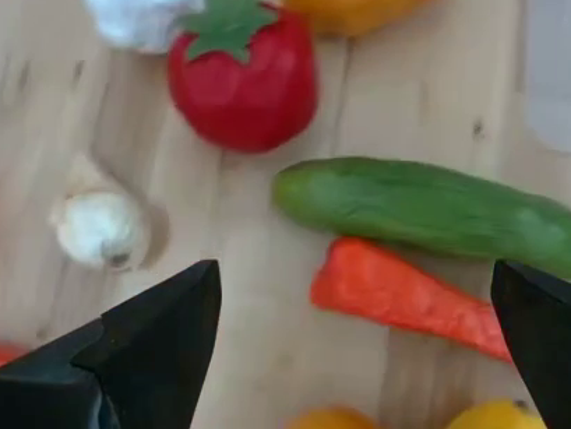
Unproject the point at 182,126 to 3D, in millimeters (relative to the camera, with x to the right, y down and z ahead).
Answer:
(-54, -46, 241)

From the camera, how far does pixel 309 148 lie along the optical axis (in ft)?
0.782

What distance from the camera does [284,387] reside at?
0.222 metres

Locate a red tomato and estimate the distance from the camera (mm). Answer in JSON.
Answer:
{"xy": [245, 67], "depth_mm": 179}

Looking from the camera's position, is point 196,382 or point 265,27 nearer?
point 196,382

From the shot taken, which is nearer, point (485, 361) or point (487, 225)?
point (487, 225)

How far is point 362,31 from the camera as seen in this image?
0.226 m

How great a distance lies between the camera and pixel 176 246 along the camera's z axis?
9.14 inches

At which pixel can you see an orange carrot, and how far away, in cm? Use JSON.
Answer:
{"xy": [408, 296], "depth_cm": 20.1}

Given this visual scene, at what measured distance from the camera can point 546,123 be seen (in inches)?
9.44

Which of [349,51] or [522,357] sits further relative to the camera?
[349,51]

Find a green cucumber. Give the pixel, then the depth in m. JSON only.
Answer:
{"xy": [440, 210], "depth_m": 0.194}

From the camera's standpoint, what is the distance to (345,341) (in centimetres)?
22.5

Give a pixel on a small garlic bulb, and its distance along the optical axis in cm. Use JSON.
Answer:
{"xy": [104, 222], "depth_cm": 19.8}

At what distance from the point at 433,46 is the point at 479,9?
0.123ft

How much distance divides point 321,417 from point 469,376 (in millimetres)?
82

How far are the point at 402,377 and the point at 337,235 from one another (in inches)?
3.06

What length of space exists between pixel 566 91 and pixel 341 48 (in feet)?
0.424

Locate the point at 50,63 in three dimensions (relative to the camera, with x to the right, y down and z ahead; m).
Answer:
(-0.124, -0.080, 0.246)

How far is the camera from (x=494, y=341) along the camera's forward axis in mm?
202

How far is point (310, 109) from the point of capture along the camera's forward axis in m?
0.202
